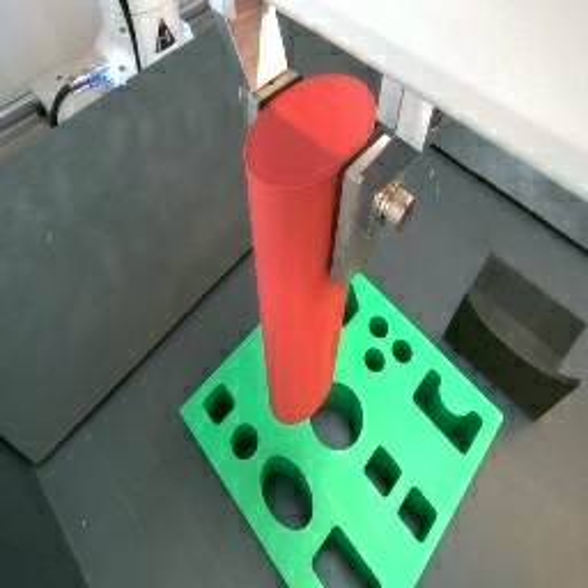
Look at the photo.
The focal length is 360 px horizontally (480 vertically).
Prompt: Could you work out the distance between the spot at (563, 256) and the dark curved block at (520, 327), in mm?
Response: Around 134 millimeters, point to point.

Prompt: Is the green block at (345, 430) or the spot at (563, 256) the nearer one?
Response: The green block at (345, 430) is nearer.

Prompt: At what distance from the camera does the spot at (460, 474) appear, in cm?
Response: It's 32.8 centimeters away.

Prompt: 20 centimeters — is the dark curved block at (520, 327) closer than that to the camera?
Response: nope

